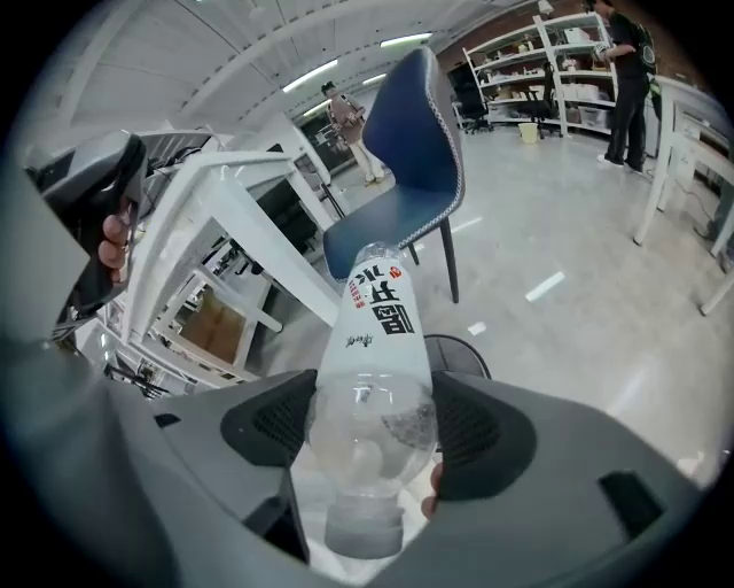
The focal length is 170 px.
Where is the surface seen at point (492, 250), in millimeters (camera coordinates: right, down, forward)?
(585, -178, 735)

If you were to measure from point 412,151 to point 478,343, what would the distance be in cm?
64.1

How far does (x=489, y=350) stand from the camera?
49.7cm

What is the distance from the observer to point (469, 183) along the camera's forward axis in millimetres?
1263

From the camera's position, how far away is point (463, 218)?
38.82 inches

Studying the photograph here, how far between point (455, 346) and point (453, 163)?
40.2cm

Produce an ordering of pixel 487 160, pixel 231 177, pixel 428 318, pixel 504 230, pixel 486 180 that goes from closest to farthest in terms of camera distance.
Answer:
1. pixel 231 177
2. pixel 428 318
3. pixel 504 230
4. pixel 486 180
5. pixel 487 160

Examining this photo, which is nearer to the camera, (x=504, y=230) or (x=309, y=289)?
(x=309, y=289)

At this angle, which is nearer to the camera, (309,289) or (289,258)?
(289,258)

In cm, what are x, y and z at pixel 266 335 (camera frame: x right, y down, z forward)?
(-80.2, 36.8, 117.2)

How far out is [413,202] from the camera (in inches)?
18.65

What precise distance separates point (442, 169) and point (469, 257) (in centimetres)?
53.8

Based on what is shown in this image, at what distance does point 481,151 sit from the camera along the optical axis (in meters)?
1.724

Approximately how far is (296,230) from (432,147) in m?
0.920

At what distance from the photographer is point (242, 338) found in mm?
968

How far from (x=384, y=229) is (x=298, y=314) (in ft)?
3.136

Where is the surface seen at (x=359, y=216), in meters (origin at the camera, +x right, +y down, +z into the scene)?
(-0.045, -0.253, 0.590)

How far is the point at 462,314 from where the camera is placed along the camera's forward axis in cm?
62.8

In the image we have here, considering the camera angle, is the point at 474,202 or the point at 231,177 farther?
the point at 474,202

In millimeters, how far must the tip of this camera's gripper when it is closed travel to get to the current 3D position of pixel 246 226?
251

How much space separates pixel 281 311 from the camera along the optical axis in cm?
128.5

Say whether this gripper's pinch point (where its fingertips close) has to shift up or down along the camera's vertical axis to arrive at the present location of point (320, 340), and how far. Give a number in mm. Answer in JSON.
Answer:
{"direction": "down", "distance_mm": 241}

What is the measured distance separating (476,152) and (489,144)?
463mm

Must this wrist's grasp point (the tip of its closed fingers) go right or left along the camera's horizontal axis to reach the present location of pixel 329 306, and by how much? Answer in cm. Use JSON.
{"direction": "left", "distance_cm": 8.0}

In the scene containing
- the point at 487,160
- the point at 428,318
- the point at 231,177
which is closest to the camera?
the point at 231,177

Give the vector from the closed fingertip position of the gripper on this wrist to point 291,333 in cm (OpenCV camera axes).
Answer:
(-52.1, 25.1, 95.2)

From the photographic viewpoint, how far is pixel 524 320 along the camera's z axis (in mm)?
488
